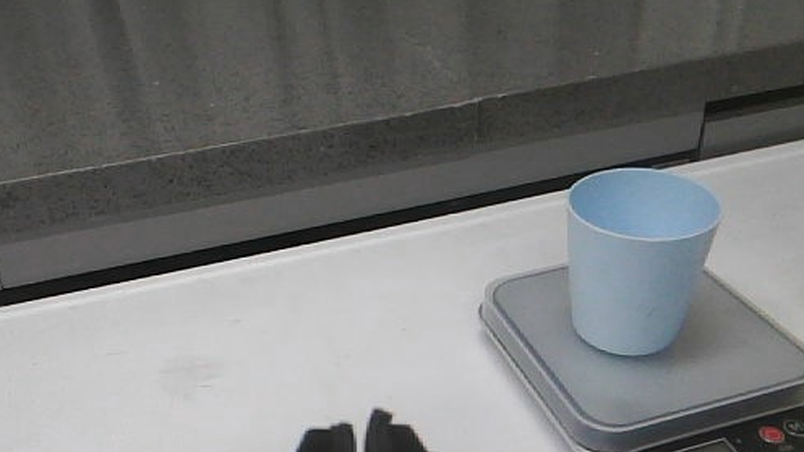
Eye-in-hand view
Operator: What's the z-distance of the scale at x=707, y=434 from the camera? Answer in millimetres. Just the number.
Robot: 408
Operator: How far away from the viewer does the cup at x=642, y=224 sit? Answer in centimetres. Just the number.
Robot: 44.2
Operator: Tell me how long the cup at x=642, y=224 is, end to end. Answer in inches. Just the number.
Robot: 3.9
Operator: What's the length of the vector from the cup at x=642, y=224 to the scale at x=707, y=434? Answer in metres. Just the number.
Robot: 0.117
